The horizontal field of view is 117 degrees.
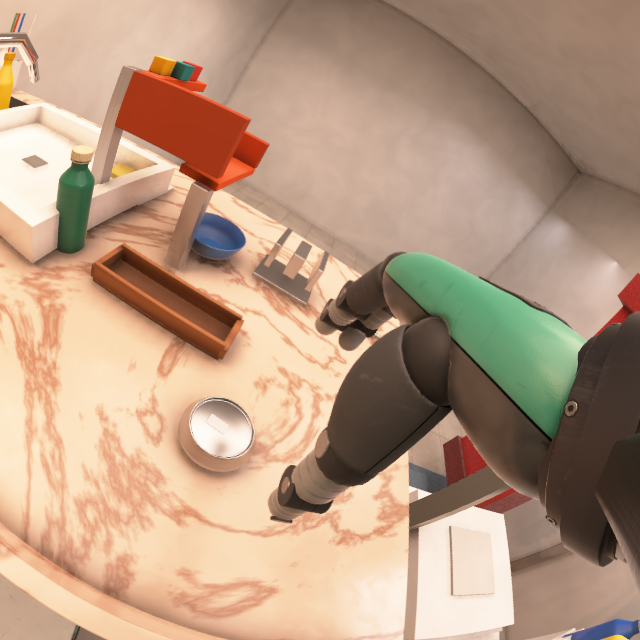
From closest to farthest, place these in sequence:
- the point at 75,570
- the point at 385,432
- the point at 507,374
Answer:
the point at 507,374, the point at 385,432, the point at 75,570

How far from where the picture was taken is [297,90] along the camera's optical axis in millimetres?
2635

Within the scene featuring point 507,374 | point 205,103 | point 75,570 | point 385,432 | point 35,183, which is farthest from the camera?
point 35,183

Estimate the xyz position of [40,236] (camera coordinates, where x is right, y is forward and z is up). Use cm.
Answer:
(-38.0, 29.6, 11.3)

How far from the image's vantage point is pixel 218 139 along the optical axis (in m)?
0.349

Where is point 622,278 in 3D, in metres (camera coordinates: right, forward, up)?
(2.387, 1.639, 0.327)

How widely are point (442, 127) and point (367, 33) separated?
1.262 metres

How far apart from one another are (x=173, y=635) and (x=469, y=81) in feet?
12.368

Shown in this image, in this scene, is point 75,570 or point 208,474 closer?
point 75,570

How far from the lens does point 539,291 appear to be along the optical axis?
254.3 cm

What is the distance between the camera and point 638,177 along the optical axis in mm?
1429

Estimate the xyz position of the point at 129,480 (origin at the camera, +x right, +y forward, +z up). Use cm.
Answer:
(-18.6, 24.0, -15.7)

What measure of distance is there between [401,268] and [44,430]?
34.6 centimetres

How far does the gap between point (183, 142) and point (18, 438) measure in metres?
0.409

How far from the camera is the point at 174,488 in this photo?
0.858 ft

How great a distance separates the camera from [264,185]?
10.803ft

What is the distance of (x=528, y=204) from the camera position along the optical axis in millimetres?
2877

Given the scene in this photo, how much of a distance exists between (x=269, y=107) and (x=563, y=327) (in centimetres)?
357.1

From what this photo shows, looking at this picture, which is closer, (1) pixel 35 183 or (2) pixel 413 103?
(1) pixel 35 183

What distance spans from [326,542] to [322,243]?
10.254 ft

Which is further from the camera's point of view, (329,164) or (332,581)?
(329,164)

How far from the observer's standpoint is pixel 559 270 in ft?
7.809

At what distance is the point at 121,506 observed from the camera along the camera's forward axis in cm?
21.7
